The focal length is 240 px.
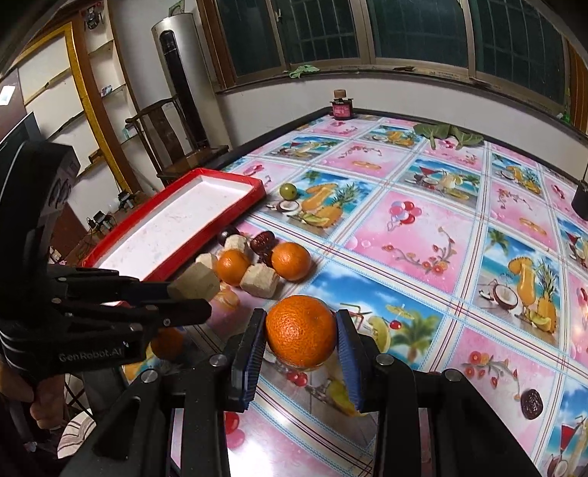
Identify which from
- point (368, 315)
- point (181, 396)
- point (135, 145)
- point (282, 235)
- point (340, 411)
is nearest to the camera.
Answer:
point (181, 396)

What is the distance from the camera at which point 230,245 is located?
0.247 meters

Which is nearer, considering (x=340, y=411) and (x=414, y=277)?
(x=340, y=411)

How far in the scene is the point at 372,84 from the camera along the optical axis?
1104mm

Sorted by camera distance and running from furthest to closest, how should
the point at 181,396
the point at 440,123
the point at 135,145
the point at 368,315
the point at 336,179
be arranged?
the point at 135,145 > the point at 440,123 > the point at 336,179 > the point at 368,315 > the point at 181,396

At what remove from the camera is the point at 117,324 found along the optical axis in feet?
0.273

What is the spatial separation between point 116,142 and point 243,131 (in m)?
1.162

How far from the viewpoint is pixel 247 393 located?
6.6 centimetres

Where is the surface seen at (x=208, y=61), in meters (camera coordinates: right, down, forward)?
(-0.753, -1.579, 1.548)

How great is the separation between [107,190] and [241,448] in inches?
86.55

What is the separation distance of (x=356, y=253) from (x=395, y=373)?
178 millimetres

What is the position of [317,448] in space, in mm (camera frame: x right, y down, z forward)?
(15, 142, 111)

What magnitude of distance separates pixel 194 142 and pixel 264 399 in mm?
1988

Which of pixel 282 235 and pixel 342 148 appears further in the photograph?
pixel 342 148

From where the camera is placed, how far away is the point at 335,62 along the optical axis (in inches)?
49.14

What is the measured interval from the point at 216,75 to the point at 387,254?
2.224 m

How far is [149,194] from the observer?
188.5cm

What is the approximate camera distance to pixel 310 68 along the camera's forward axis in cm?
130.4

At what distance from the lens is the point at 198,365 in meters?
0.071

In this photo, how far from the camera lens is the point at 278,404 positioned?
0.142 meters

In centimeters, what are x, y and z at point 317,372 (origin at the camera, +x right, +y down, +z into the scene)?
(1.7, 10.1, 15.7)

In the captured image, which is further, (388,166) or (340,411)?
(388,166)

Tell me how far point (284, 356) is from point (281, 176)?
341 mm
